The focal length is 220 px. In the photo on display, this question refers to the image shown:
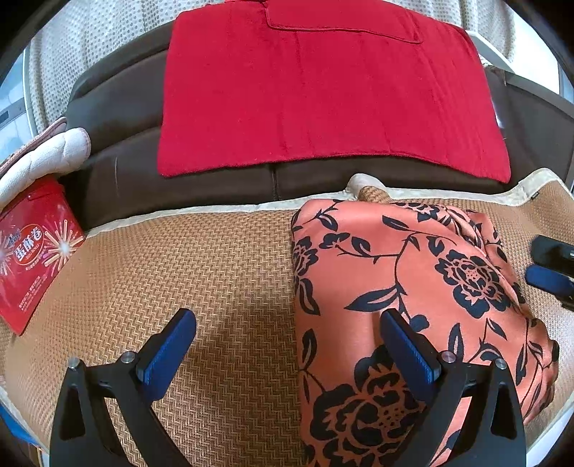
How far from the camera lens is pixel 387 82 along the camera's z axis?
12.82 inches

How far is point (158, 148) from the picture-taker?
355 mm

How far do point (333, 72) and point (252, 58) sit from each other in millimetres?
164

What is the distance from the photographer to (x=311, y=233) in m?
0.21

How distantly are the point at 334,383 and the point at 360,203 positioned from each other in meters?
0.17

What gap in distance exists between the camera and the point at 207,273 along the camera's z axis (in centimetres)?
25.0

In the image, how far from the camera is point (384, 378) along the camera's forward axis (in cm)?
9.7

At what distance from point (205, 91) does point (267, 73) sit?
0.412 feet

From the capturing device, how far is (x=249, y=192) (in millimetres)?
409

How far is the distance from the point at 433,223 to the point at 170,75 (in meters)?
0.54

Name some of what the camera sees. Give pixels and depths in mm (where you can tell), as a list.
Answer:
- red towel (323, 97): 343 mm
- white quilted cushion (47, 158)
- dark brown sofa cushion (118, 158): 351 mm
- red snack bag (32, 252)
- woven mat (201, 273): 250 mm

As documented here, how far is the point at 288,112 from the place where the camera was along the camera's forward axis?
352 millimetres

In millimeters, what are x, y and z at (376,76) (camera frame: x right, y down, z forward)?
(186, -344, 324)

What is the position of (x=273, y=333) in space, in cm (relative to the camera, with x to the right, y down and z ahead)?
(-1.1, 8.3, 19.9)

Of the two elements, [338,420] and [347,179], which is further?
[347,179]

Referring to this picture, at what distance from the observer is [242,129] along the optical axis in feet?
1.18

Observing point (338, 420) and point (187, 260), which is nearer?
point (338, 420)

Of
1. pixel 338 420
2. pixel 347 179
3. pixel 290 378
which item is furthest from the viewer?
pixel 347 179
